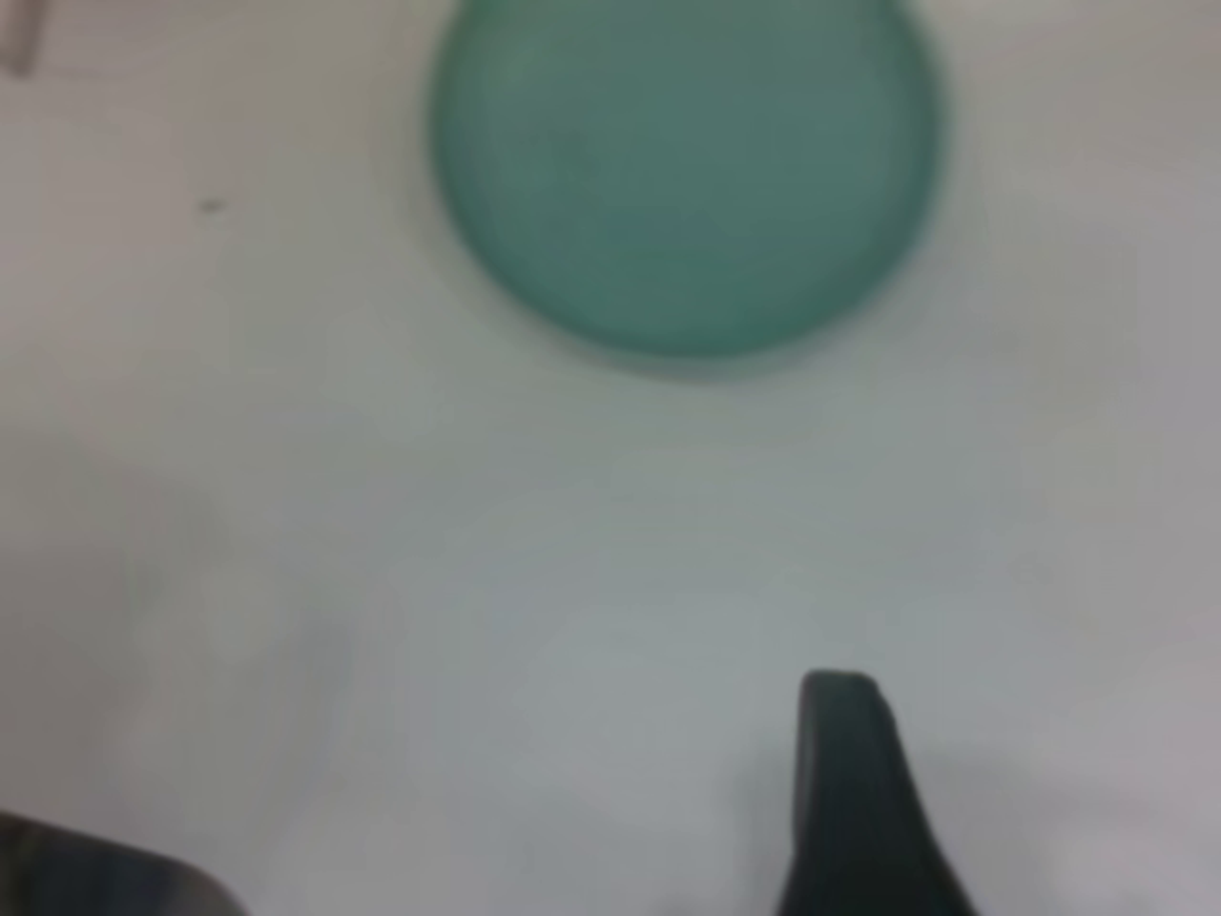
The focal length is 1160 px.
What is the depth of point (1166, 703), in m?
0.408
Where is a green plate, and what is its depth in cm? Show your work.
Position in the image: (687, 172)
Edge pixels: (437, 179), (935, 179)
Span in the image = 935 - 437 = 498 px
Actual span: about 19.8 cm
Distance = focal length * actual span / span in the image = 1160 * 19.8 / 498 = 46.1 cm
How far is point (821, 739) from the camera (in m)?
0.109
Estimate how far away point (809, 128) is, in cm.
47.2
